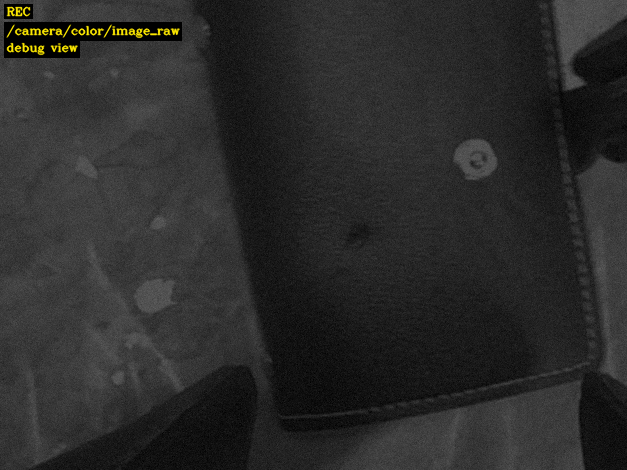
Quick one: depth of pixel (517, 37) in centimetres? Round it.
About 16 centimetres

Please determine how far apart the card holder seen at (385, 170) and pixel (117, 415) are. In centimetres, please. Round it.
About 7 centimetres

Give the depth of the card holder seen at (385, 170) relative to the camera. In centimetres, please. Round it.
About 16 centimetres

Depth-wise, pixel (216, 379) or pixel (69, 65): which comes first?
Pixel (216, 379)

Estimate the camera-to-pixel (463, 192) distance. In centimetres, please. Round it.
About 16 centimetres

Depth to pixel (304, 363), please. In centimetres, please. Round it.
About 16 centimetres

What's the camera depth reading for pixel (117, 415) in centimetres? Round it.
About 16 centimetres

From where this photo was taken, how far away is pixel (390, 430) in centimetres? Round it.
About 19 centimetres

